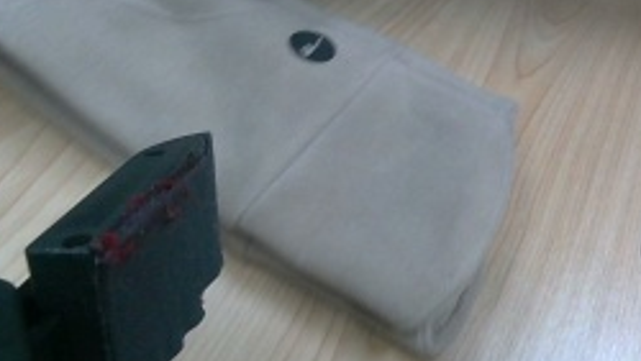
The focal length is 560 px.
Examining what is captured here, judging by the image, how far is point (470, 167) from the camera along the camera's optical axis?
16.4 cm

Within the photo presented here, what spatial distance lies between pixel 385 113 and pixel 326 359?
0.236 ft

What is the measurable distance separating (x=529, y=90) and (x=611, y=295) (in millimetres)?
87

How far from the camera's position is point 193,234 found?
8.9 cm

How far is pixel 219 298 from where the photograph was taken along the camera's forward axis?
0.153 m

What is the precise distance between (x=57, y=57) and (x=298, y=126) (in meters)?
0.073

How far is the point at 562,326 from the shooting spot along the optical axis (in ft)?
0.490

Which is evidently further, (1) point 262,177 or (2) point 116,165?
(2) point 116,165

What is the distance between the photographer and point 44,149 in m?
0.182

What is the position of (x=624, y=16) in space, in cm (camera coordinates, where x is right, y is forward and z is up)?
(14.2, 24.3, 7.7)

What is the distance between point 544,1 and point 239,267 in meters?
0.189

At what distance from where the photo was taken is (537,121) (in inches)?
7.81

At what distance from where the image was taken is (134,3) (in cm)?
18.0

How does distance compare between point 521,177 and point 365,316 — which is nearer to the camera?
point 365,316

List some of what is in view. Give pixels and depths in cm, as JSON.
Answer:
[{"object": "cuff", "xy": [391, 213], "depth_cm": 15.3}, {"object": "small dark button", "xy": [311, 44], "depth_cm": 17.6}]

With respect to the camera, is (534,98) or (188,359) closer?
(188,359)

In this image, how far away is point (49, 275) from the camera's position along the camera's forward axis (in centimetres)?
6.8

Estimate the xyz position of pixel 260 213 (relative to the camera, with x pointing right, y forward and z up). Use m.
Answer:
(-0.016, 0.152, -0.009)
